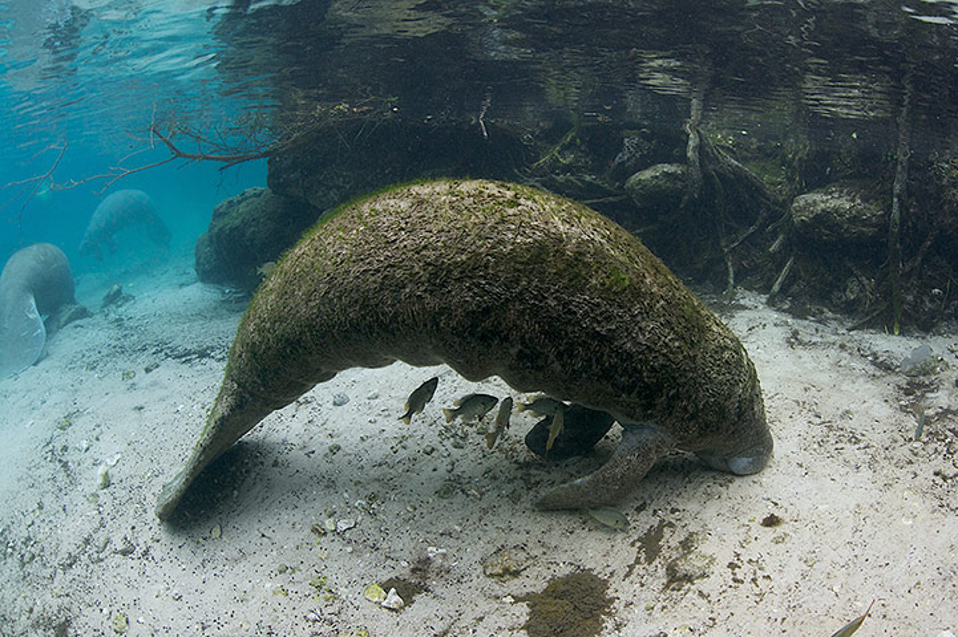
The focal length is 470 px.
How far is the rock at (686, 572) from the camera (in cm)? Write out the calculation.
Endpoints: (665, 576), (713, 560)
Physical span ≈ 34.0 cm
Span in the image = √((713 − 665)² + (576 − 560)²) = 51 px
Distance from the camera = focal length × physical span ÷ span in the image = 470 × 34.0 ÷ 51 = 313.3 cm
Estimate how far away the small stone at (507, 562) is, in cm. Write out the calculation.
Endpoints: (483, 564), (526, 564)
Physical span ≈ 33.7 cm
Span in the image = 526 − 483 = 43 px
Distance from the camera = focal length × physical span ÷ span in the image = 470 × 33.7 ÷ 43 = 368.3 cm
